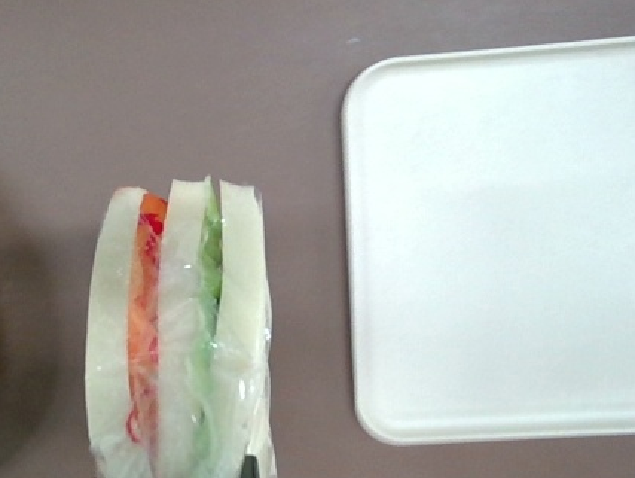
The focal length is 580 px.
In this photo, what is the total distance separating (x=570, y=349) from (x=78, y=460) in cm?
37.9

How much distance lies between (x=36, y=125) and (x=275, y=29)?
0.174 metres

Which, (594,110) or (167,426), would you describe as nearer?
(167,426)

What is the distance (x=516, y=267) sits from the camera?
1.343 feet

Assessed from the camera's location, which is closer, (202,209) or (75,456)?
(202,209)

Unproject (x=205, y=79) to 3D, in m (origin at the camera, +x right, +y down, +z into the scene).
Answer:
(-0.074, -0.105, 0.385)

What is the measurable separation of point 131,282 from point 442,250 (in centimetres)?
29.9

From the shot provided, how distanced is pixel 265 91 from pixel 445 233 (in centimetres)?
15.3

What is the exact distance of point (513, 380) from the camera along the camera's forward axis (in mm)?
424

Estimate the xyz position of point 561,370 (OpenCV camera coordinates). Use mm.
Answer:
(173, 94, 424)

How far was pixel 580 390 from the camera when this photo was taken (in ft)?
1.400

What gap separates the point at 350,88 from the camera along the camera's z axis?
384mm

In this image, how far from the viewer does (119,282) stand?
136 millimetres

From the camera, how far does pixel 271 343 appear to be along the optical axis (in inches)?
16.42

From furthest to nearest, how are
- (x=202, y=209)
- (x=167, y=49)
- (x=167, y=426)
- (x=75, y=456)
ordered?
1. (x=75, y=456)
2. (x=167, y=49)
3. (x=202, y=209)
4. (x=167, y=426)

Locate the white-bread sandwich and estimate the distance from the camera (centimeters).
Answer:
(180, 371), 12.6 centimeters

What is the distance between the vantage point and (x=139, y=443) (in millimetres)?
119

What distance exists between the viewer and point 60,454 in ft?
1.394
